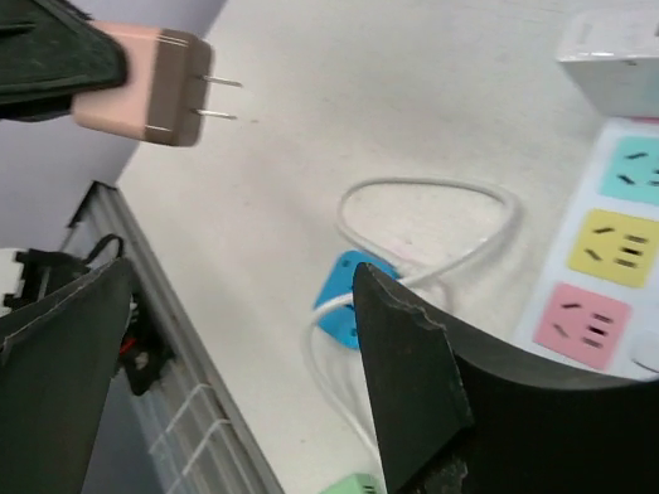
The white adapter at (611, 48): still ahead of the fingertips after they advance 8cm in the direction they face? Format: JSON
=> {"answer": true}
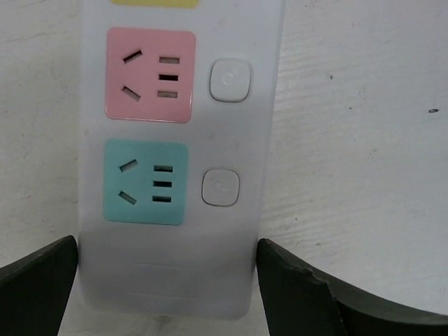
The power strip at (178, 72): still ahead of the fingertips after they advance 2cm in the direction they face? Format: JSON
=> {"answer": true}
